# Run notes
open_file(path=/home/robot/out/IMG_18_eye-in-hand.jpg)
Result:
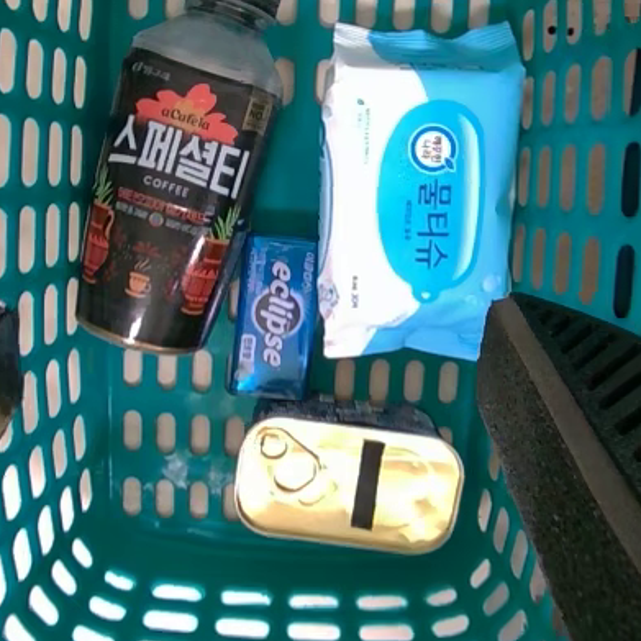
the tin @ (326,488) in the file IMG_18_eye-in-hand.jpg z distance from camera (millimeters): 285
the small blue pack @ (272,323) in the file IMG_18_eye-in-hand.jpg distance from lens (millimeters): 301
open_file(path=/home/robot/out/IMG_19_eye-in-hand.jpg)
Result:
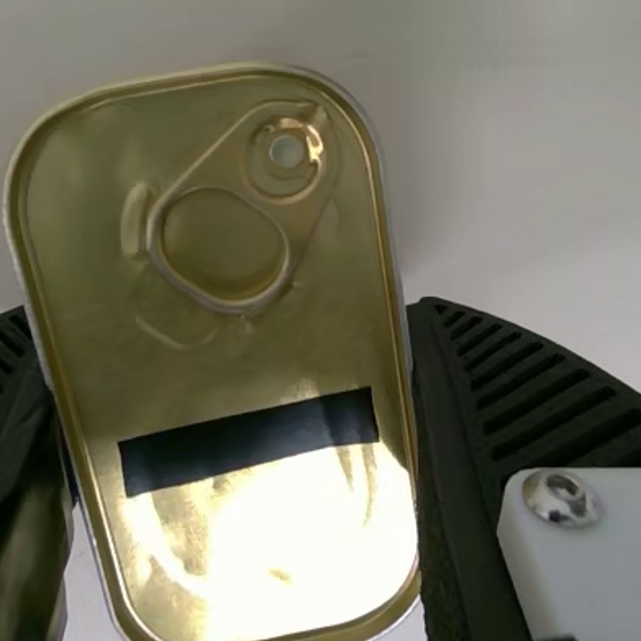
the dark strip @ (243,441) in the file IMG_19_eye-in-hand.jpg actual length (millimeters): 41
